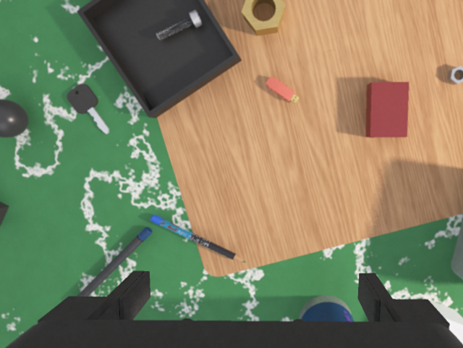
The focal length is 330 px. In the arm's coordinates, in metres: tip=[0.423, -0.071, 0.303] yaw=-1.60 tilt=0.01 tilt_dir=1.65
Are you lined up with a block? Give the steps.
Block: pixel (387, 109)
Going straight down, the gripper lands at: (270, 194)
Offset right in the image ≈ 0.120 m
Offset up in the image ≈ 0.095 m
Image right, in the arm's axes = (cos(yaw), sin(yaw)) = (cos(-1.60), sin(-1.60)) = (-0.029, -1.000)
Image up, in the arm's axes = (-sin(yaw), cos(yaw)) = (1.000, -0.029)
Move = offset right · image right + offset up · image up = 0.120 · (-0.029, -1.000) + 0.095 · (1.000, -0.029) = (0.092, -0.123) m
Target = tip + move = (0.423, -0.071) + (0.092, -0.123) = (0.515, -0.194) m
Distance to move = √(0.092² + (-0.123)²) = 0.154 m
Lined up (within 0.02 m)? 0.154 ≥ 0.02, so no
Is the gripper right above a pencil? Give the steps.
Pencil: pixel (195, 238)
Going straight down, the gripper lands at: (270, 194)
Offset right in the image ≈ -0.083 m
Offset up in the image ≈ -0.049 m
Image right, in the arm's axes = (cos(yaw), sin(yaw)) = (cos(-1.60), sin(-1.60)) = (-0.029, -1.000)
Image up, in the arm's axes = (-sin(yaw), cos(yaw)) = (1.000, -0.029)
Move = offset right · image right + offset up · image up = -0.083 · (-0.029, -1.000) + (-0.049) · (1.000, -0.029) = (-0.047, 0.084) m
Target = tip + move = (0.423, -0.071) + (-0.047, 0.084) = (0.376, 0.013) m
Distance to move = √((-0.047)² + 0.084²) = 0.096 m
Lined up (within 0.02 m)? 0.096 ≥ 0.02, so no
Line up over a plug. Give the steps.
Plug: pixel (281, 90)
Going straight down, the gripper lands at: (270, 194)
Offset right in the image ≈ 0.011 m
Offset up in the image ≈ 0.114 m
Image right, in the arm's axes = (cos(yaw), sin(yaw)) = (cos(-1.60), sin(-1.60)) = (-0.029, -1.000)
Image up, in the arm's axes = (-sin(yaw), cos(yaw)) = (1.000, -0.029)
Move = offset right · image right + offset up · image up = 0.011 · (-0.029, -1.000) + 0.114 · (1.000, -0.029) = (0.114, -0.014) m
Target = tip + move = (0.423, -0.071) + (0.114, -0.014) = (0.537, -0.085) m
Distance to move = √(0.114² + (-0.014)²) = 0.115 m
Lined up already (within 0.02 m)? 0.115 ≥ 0.02, so no
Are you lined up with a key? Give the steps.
Key: pixel (86, 104)
Going straight down, the gripper lands at: (270, 194)
Offset right in the image ≈ -0.200 m
Offset up in the image ≈ 0.096 m
Image right, in the arm's axes = (cos(yaw), sin(yaw)) = (cos(-1.60), sin(-1.60)) = (-0.029, -1.000)
Image up, in the arm's axes = (-sin(yaw), cos(yaw)) = (1.000, -0.029)
Move = offset right · image right + offset up · image up = -0.200 · (-0.029, -1.000) + 0.096 · (1.000, -0.029) = (0.102, 0.197) m
Target = tip + move = (0.423, -0.071) + (0.102, 0.197) = (0.525, 0.126) m
Distance to move = √(0.102² + 0.197²) = 0.222 m
Lined up (within 0.02 m)? 0.222 ≥ 0.02, so no
